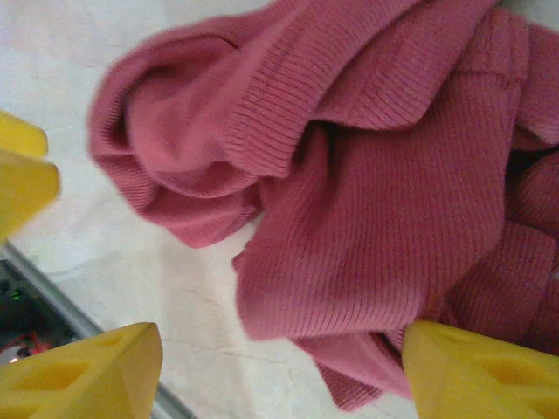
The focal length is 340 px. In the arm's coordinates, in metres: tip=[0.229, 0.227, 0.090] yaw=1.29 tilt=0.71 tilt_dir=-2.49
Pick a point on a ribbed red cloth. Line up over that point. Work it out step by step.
Ribbed red cloth: pixel (365, 121)
Where the gripper would land: (280, 340)
Error right in the image ≈ 0.019 m
Error up in the image ≈ 0.058 m
Image right, in the arm's axes = (cos(yaw), sin(yaw)) = (cos(1.29), sin(1.29)) = (0.277, 0.961)
Image up, in the arm's axes = (-sin(yaw), cos(yaw)) = (-0.961, 0.277)
Move = error right × image right + error up × image up = 0.019 × (0.277, 0.961) + 0.058 × (-0.961, 0.277) = (-0.050, 0.034) m
Goal = tip + move = (0.229, 0.227) + (-0.050, 0.034) = (0.179, 0.261) m
Length of the move = √((-0.050)² + 0.034²) = 0.060 m
Lined up already (within 0.02 m)? 0.060 ≥ 0.02, so no
